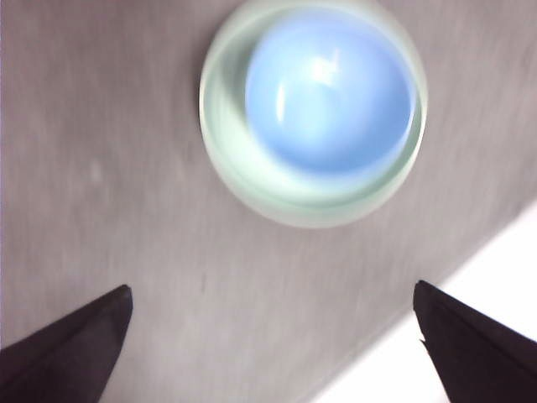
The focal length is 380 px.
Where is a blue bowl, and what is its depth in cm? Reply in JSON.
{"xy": [331, 100], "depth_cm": 35.1}
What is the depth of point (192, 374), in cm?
34.8
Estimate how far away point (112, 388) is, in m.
0.338
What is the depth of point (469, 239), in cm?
38.3
